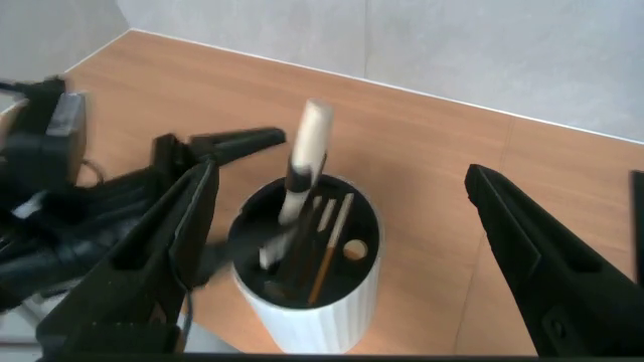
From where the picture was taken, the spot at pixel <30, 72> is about 812 millimetres away.
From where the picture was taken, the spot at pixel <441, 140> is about 653 millimetres away.
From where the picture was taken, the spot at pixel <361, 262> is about 308 millimetres away.
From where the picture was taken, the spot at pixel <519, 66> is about 553 millimetres away.
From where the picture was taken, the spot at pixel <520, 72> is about 559 millimetres away.
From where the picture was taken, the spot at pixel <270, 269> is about 309 millimetres away.
